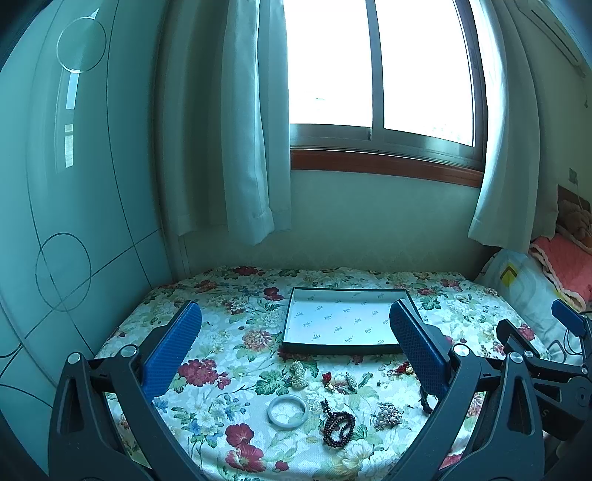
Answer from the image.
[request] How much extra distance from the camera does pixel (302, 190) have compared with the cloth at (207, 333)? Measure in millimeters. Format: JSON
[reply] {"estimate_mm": 290}
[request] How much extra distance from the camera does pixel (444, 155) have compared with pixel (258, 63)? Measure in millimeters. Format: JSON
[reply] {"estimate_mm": 263}
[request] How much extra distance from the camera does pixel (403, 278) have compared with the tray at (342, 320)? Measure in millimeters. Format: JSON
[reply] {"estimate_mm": 207}
